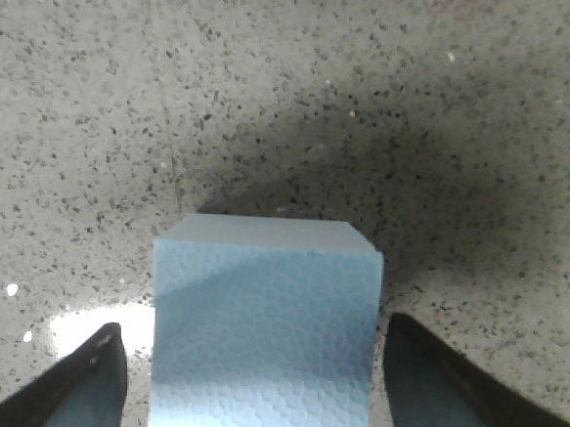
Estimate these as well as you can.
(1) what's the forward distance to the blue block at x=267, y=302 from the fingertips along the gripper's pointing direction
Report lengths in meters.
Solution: The blue block at x=267, y=302 is 0.015 m ahead.
